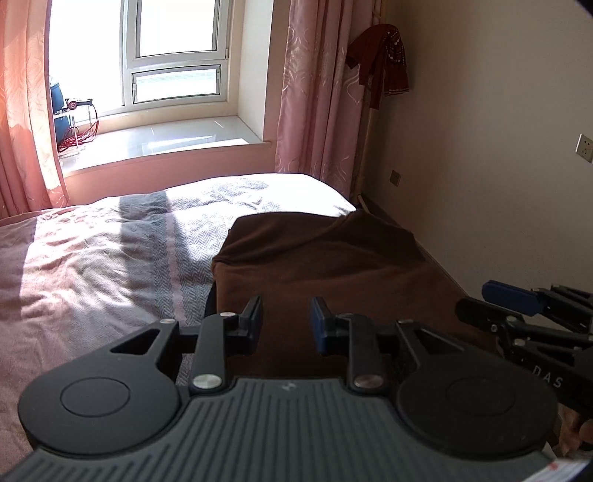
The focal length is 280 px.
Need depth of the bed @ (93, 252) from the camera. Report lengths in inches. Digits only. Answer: 22.1
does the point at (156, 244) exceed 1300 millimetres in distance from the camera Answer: Nope.
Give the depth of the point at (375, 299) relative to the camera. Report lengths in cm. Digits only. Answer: 22.4
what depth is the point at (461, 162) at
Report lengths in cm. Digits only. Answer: 108.8
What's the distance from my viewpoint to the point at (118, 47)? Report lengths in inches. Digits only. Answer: 53.0
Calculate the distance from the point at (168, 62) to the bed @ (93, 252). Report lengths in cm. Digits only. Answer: 175.0
